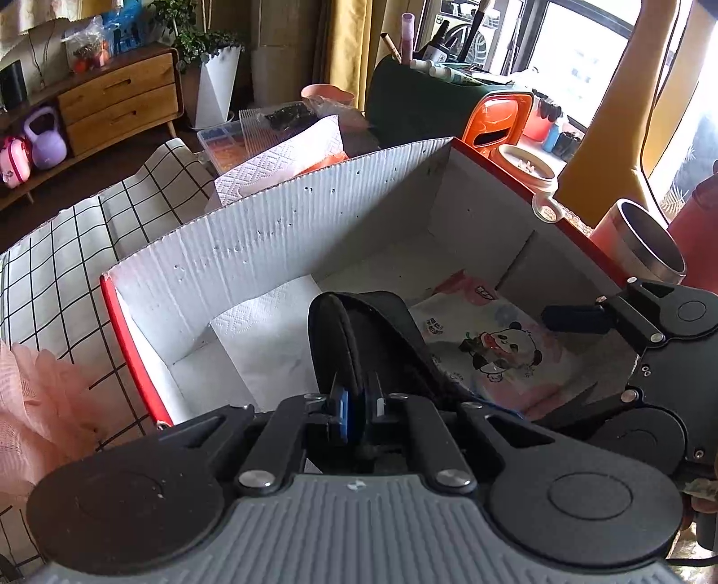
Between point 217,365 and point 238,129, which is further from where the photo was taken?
point 238,129

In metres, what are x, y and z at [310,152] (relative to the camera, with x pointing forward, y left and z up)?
(0.229, 0.033, 0.107)

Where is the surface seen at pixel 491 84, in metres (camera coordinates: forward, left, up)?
(0.293, -0.150, 0.236)

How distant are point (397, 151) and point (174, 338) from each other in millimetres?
197

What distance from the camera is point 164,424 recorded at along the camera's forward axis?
0.098 m

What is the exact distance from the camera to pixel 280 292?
0.760 ft

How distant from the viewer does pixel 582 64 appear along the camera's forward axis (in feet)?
5.080

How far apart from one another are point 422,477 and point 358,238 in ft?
0.722

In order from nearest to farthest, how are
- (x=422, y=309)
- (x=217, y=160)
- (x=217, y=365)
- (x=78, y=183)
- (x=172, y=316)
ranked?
(x=172, y=316) < (x=217, y=365) < (x=422, y=309) < (x=217, y=160) < (x=78, y=183)

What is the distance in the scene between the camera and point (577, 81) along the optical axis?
65.62 inches

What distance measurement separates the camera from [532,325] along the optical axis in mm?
215

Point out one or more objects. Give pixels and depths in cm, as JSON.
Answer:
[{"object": "white box", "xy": [278, 234], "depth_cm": 20.0}]

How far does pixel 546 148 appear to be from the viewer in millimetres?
1888

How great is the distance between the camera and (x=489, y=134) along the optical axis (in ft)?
1.096

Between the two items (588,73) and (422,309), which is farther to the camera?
(588,73)

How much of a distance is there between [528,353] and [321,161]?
8.04 inches

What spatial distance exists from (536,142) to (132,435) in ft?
8.383

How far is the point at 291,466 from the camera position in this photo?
6.2cm
